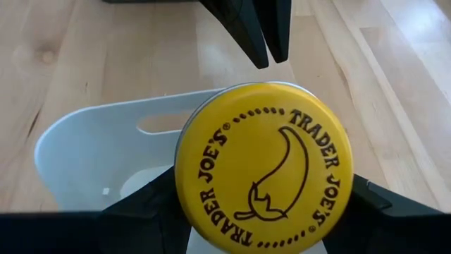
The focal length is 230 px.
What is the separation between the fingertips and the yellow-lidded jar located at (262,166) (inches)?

1.8

